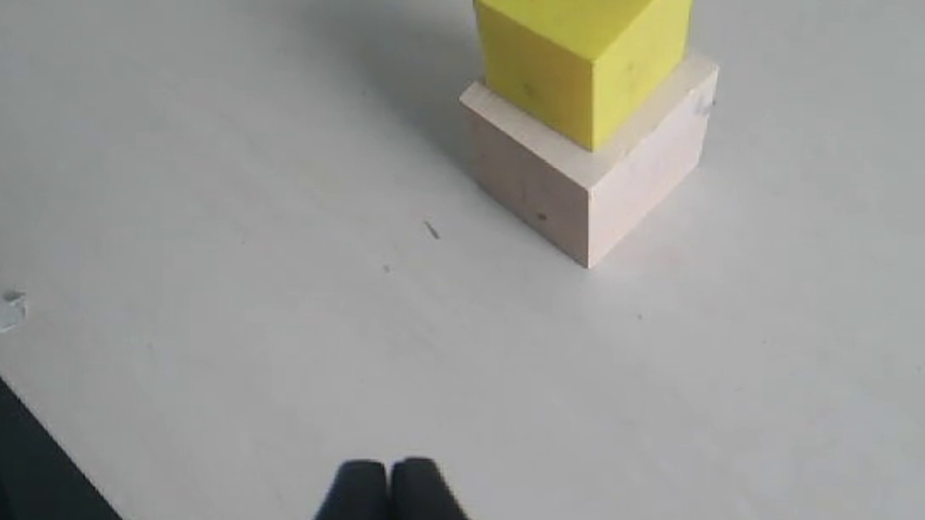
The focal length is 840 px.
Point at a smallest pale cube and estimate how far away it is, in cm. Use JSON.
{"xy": [578, 196], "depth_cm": 36.3}
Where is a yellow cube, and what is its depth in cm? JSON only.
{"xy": [582, 16], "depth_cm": 31.1}
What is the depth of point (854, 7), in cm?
44.8
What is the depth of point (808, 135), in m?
0.424
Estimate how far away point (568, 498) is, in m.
0.377
